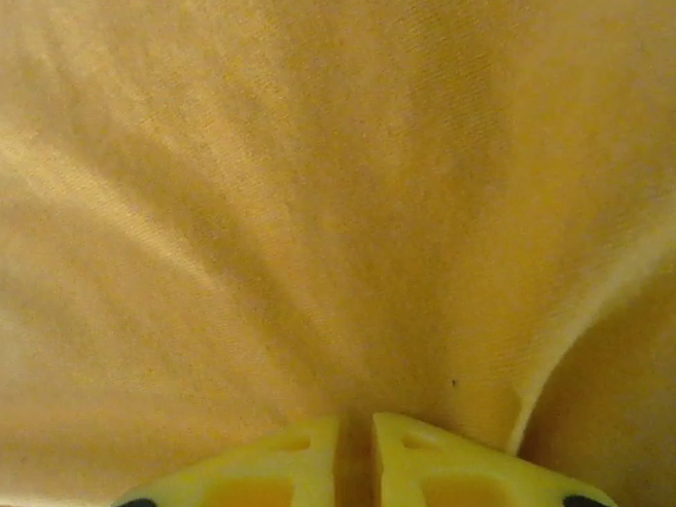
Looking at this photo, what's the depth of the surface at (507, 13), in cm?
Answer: 7.2
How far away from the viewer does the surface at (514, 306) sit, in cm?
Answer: 8.0
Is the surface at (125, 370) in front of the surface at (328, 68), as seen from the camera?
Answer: no
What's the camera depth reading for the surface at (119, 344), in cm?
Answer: 11.5
